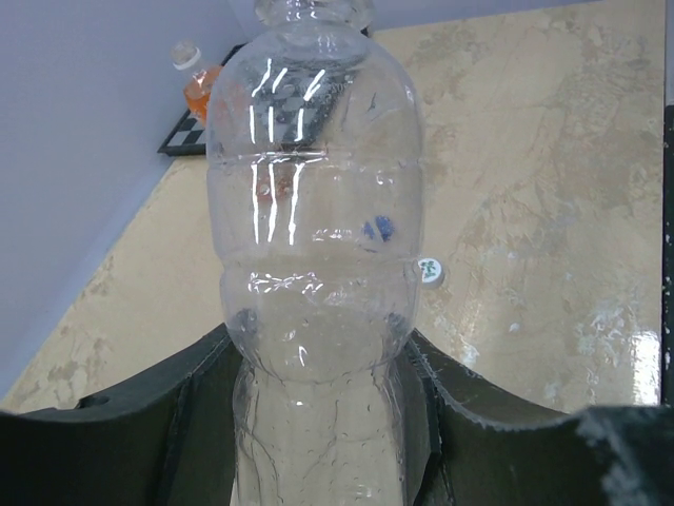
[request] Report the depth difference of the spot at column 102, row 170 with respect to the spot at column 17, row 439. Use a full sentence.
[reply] In this image, the spot at column 102, row 170 is behind the spot at column 17, row 439 by roughly 60.8 centimeters.
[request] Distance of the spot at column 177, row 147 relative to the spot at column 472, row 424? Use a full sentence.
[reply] distance from the spot at column 472, row 424 to the spot at column 177, row 147 is roughly 75.0 centimeters
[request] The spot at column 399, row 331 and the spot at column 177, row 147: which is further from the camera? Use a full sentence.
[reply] Of the spot at column 399, row 331 and the spot at column 177, row 147, the one sitting further away is the spot at column 177, row 147.
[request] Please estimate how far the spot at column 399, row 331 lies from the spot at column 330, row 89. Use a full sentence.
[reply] Measured in 3D, the distance from the spot at column 399, row 331 to the spot at column 330, row 89 is 5.8 centimeters.
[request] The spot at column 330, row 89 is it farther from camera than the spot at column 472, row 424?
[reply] Yep
